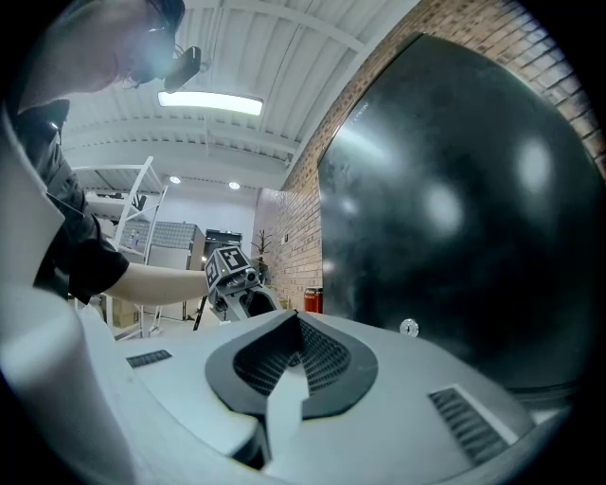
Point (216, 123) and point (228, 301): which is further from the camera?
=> point (216, 123)
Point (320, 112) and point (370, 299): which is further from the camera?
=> point (320, 112)
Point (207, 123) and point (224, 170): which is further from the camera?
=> point (224, 170)
